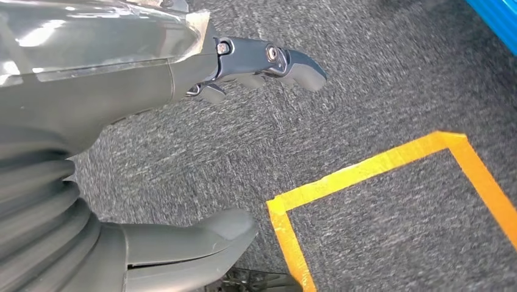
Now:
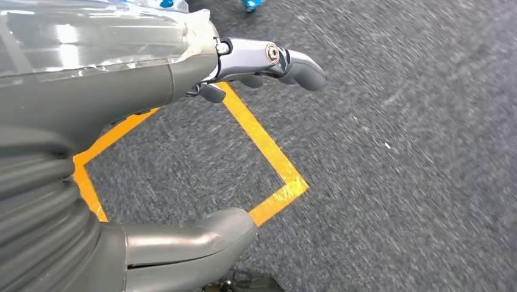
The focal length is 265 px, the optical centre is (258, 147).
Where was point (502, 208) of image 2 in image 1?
out of view
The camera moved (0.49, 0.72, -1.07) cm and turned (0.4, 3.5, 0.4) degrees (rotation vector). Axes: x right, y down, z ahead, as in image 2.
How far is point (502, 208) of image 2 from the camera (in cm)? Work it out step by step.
Same point in image 1: out of view, so can't triangulate
Estimated depth ~ 47.0 cm
